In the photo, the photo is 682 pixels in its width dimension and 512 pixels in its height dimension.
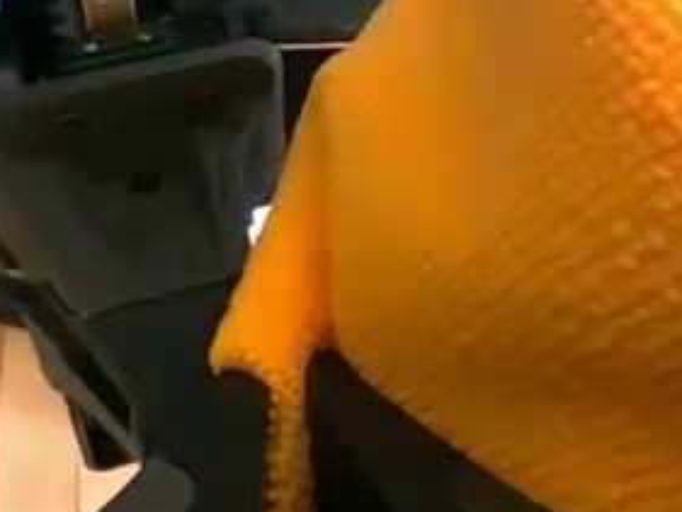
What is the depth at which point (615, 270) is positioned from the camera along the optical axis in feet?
0.248

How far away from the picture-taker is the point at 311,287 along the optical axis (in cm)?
9.9

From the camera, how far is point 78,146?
124 mm

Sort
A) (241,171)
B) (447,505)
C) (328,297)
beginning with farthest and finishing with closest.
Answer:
(241,171)
(328,297)
(447,505)

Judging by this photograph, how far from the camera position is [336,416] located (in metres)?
0.086

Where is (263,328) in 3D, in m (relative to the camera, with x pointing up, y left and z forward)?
(-0.009, 0.010, 0.096)

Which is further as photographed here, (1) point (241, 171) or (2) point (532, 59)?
(1) point (241, 171)

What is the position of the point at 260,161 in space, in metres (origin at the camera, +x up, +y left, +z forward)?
(0.016, 0.014, 0.132)

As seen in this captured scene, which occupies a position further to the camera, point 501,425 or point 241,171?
point 241,171

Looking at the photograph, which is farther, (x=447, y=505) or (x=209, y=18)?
(x=209, y=18)

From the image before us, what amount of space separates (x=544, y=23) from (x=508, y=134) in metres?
0.011

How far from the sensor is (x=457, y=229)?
86 mm

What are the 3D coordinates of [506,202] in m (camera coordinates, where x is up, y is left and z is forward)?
(0.005, -0.016, 0.083)

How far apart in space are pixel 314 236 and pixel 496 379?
0.030 meters

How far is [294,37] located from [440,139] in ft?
0.191

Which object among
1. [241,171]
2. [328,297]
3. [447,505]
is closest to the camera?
[447,505]

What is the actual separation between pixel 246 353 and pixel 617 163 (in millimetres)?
46

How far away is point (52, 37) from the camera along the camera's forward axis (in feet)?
0.411

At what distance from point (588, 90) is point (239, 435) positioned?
0.047m

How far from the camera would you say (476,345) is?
0.082 m

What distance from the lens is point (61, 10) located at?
0.410 ft

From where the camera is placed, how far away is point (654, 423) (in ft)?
0.255
